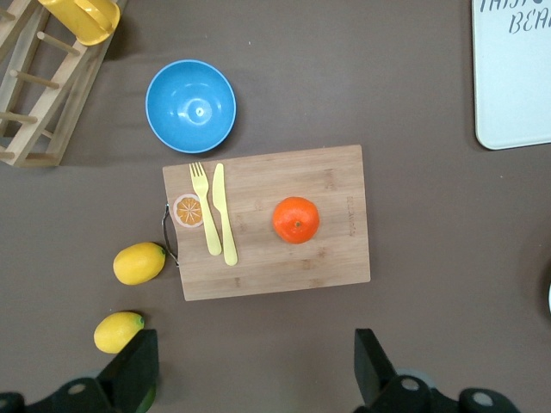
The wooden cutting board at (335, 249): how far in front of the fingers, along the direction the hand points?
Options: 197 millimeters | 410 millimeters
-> 410 millimeters
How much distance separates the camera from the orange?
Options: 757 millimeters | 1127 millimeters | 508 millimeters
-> 508 millimeters
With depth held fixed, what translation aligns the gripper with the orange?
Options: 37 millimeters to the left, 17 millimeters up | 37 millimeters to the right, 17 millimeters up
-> 37 millimeters to the right, 17 millimeters up
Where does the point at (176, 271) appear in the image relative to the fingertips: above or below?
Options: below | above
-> above
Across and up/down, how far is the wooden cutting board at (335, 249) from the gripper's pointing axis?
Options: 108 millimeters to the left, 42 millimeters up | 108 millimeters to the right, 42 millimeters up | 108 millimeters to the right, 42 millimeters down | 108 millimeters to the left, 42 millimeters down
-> 108 millimeters to the right, 42 millimeters down
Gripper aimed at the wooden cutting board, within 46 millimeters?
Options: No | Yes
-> No
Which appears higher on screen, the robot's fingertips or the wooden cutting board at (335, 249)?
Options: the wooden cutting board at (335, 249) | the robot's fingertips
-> the wooden cutting board at (335, 249)
